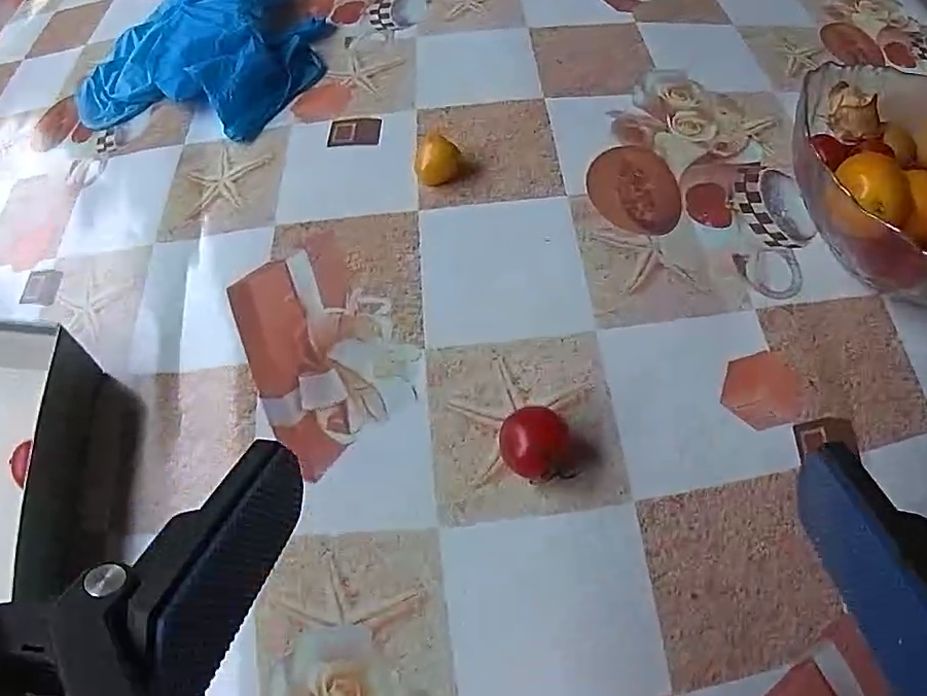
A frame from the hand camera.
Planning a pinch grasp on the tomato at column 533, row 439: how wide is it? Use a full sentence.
The tomato at column 533, row 439 is roughly 2.4 cm across.
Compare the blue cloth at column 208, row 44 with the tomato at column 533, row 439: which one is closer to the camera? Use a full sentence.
Comparing how far the blue cloth at column 208, row 44 and the tomato at column 533, row 439 are from the camera, the nearer is the tomato.
